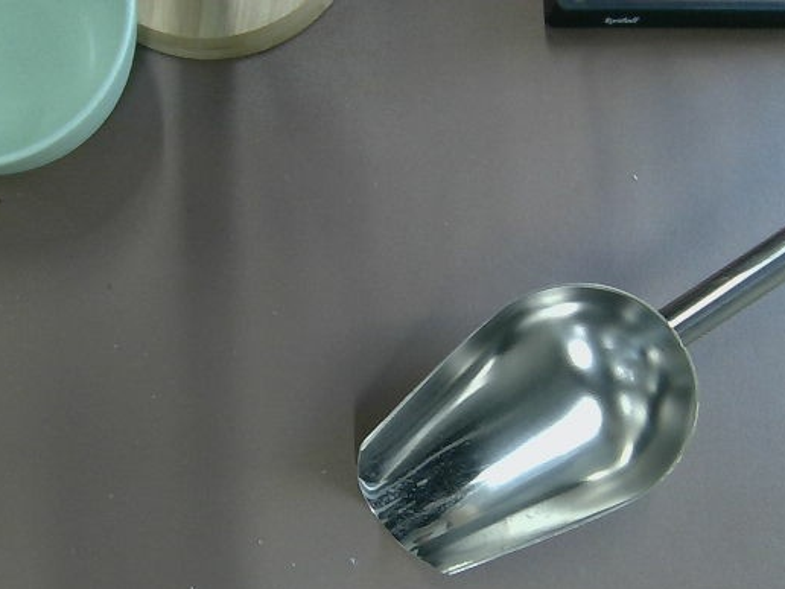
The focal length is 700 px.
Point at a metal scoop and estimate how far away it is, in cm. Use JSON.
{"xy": [562, 410], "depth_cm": 30.7}
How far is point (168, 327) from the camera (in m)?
0.33
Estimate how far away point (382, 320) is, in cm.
33.1
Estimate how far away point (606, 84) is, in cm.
33.7
